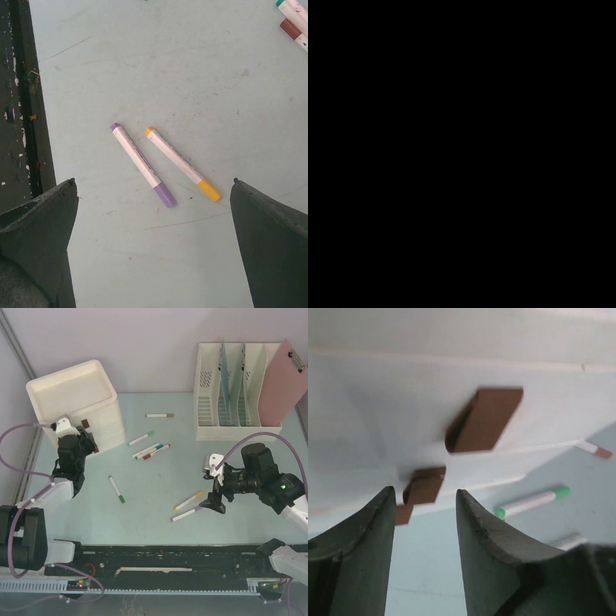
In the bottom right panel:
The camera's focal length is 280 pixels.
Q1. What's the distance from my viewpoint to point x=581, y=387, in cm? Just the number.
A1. 12.3

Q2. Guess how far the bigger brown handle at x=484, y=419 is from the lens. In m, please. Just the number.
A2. 0.108

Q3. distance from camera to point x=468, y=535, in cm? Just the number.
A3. 10.8

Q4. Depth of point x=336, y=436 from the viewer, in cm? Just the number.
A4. 9.7

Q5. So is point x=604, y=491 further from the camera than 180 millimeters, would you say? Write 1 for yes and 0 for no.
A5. 1

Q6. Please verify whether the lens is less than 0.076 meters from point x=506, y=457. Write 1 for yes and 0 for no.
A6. 0

